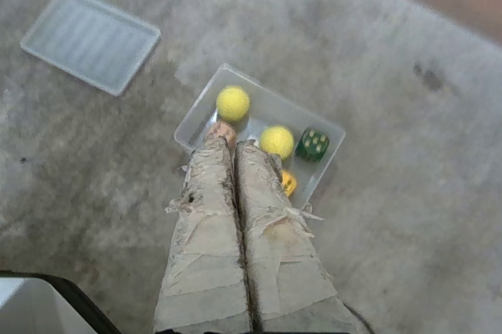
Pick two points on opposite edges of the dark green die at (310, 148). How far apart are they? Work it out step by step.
Actual span ≈ 5.6 cm
Endpoints: (305, 159), (319, 131)
Span in pixels = sqrt((319 - 305)^2 + (159 - 131)^2) = 31 px
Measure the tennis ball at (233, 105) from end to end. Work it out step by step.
Actual span ≈ 6.7 cm
Endpoints: (233, 85), (233, 121)
Span in pixels = 121 - 85 = 36 px
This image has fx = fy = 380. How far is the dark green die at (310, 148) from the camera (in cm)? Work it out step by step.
Distance from the camera = focal length * actual span / span in pixels = 380 * 5.6 / 31 = 68.6 cm
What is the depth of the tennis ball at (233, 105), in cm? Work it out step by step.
Distance from the camera = focal length * actual span / span in pixels = 380 * 6.7 / 36 = 70.7 cm
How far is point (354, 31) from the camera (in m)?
0.799
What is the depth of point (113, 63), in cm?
80.4
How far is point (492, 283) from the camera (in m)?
0.660
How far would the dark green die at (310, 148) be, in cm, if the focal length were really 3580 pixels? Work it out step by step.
Distance from the camera = focal length * actual span / span in pixels = 3580 * 5.6 / 31 = 646.7 cm
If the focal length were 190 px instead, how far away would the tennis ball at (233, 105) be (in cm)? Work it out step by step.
Distance from the camera = focal length * actual span / span in pixels = 190 * 6.7 / 36 = 35.4 cm
